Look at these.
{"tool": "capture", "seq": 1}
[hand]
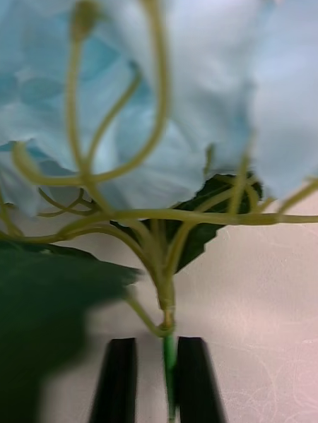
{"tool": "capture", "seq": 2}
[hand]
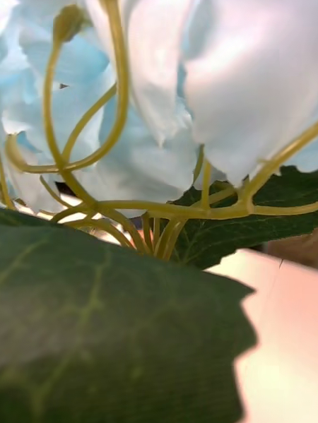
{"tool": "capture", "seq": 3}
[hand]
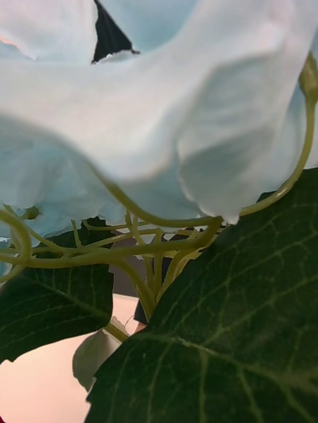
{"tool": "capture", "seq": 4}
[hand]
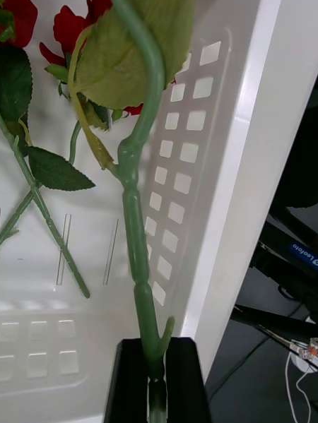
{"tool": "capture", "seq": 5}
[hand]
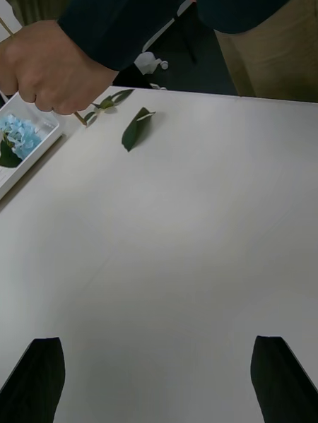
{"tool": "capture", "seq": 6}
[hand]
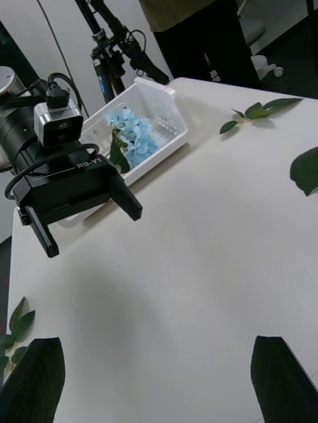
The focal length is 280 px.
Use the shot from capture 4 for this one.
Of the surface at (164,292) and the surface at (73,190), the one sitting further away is the surface at (164,292).
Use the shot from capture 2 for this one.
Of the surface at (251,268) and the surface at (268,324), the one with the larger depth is the surface at (251,268).
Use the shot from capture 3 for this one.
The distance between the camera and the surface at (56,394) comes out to 46.6 centimeters.
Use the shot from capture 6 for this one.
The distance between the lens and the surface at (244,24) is 179.6 centimeters.
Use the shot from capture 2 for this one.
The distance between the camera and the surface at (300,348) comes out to 38.6 centimeters.
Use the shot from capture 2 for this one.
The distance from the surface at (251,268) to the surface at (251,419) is 21.1 centimeters.
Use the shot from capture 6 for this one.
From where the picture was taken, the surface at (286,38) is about 245.7 centimeters away.
